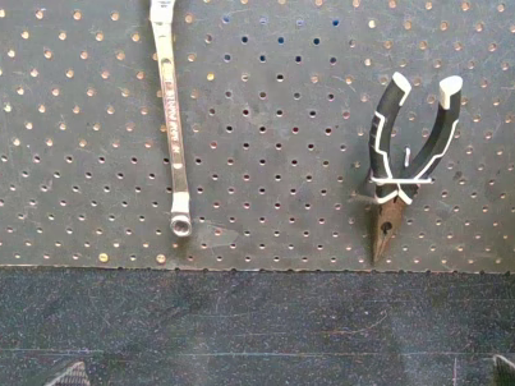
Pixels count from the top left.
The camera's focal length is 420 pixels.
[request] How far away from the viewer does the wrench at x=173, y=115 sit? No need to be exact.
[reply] 31cm
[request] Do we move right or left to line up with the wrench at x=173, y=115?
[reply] Left
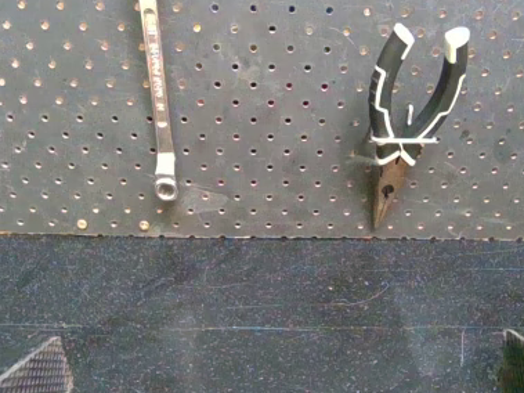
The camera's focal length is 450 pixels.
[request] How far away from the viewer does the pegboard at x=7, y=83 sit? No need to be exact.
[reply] 32cm
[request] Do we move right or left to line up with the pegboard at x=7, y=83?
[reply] Left
